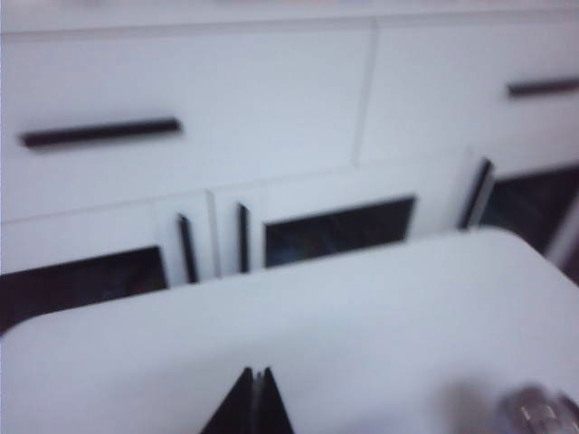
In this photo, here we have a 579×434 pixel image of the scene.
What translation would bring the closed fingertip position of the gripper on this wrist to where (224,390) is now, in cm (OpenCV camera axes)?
(-6.6, 14.1, 33.3)

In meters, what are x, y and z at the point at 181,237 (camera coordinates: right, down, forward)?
(-0.150, 0.025, 0.532)

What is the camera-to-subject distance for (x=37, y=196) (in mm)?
446

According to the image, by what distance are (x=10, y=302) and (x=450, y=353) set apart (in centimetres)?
53.7

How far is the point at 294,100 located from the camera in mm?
485

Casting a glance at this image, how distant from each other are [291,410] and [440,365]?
17.4 centimetres

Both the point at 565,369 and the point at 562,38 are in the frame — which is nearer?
the point at 565,369

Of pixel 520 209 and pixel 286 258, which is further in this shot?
pixel 520 209

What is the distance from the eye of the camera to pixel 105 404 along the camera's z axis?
0.411 m

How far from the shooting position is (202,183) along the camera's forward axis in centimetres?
50.8

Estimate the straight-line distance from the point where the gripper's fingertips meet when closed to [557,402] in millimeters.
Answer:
306

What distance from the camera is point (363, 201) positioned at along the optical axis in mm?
624

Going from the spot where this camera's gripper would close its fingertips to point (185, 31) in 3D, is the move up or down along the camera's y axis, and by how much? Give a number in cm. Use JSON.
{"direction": "up", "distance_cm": 21.9}

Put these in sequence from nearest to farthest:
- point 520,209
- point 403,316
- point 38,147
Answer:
point 38,147 < point 403,316 < point 520,209

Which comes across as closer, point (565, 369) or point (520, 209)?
point (565, 369)

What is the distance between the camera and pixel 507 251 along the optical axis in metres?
0.625

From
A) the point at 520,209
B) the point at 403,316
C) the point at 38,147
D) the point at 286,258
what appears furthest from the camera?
the point at 520,209

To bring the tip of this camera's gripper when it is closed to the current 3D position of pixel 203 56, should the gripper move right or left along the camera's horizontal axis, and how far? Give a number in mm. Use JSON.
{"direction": "left", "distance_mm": 87}

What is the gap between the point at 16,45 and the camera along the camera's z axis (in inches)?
14.17

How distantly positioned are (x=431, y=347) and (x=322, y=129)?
295 millimetres

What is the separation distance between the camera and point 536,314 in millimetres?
526

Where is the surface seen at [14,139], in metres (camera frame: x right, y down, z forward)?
(-0.278, -0.077, 0.404)

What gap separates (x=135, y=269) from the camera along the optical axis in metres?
0.552

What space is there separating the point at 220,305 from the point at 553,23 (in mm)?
578

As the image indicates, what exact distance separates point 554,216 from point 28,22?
0.920 meters

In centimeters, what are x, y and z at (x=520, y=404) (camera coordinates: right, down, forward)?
(16.5, 13.8, 30.5)

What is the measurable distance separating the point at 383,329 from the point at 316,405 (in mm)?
129
